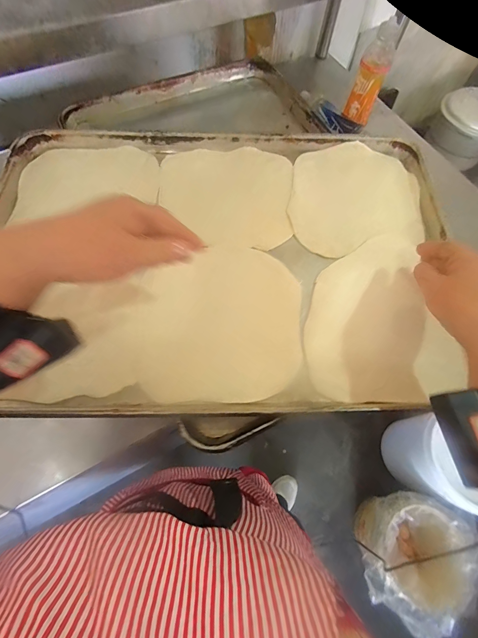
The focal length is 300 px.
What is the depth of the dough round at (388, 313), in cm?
36.0
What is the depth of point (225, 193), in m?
0.419
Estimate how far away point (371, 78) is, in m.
0.671
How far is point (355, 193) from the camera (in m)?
0.424
